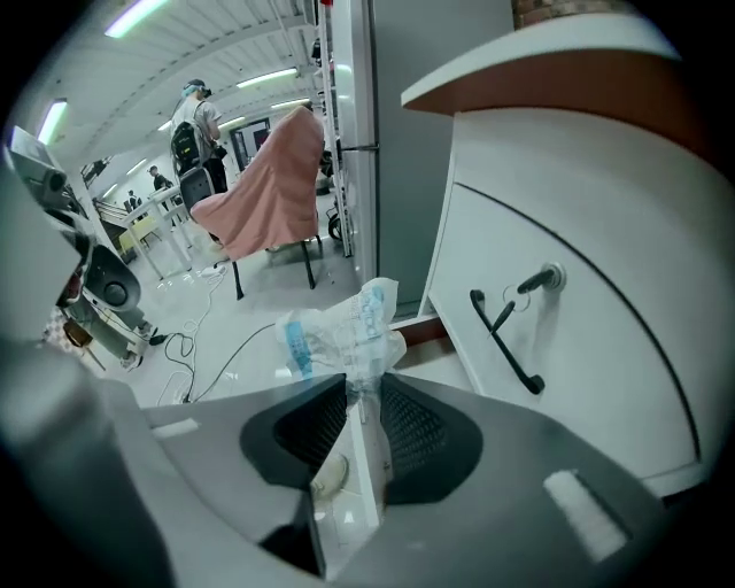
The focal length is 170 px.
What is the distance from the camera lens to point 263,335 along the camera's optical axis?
2.603ft

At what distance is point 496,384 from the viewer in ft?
0.497

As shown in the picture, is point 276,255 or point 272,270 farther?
point 276,255

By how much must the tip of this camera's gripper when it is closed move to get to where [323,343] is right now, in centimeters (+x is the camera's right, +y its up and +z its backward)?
(-2.3, 1.7, -1.0)

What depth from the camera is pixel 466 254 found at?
0.595 feet

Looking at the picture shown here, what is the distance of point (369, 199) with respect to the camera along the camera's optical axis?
473 millimetres

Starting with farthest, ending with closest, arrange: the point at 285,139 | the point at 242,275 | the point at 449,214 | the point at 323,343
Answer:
the point at 242,275 → the point at 285,139 → the point at 449,214 → the point at 323,343

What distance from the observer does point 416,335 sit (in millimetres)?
369

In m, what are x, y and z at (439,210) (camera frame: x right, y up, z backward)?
(0.258, 0.289, -0.557)

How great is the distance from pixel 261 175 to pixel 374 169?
505 millimetres

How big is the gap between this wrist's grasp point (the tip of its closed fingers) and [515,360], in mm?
139

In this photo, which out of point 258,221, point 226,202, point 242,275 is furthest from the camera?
point 242,275

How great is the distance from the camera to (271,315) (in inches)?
35.03

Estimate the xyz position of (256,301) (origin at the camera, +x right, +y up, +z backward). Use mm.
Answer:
(-681, -59, -971)

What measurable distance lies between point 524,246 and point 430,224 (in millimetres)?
537

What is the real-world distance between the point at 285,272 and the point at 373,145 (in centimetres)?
102.4

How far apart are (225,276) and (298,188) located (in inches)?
39.77

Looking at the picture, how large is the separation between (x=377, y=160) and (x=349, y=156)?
144 mm

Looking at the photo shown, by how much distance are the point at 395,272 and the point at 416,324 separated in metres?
0.404

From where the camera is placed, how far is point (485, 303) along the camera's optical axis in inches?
6.39

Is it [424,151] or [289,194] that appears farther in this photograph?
[289,194]

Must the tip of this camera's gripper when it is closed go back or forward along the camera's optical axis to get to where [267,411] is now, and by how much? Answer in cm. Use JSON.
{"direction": "back", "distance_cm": 5.2}

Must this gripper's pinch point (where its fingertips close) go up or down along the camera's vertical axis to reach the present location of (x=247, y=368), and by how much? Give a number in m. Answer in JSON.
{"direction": "down", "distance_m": 0.297}

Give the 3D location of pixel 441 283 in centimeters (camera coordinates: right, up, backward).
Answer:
(11.4, 1.3, -25.2)

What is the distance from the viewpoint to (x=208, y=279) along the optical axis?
3.824 feet

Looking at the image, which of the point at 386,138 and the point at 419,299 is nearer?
the point at 386,138

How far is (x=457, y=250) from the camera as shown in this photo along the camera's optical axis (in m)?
0.197
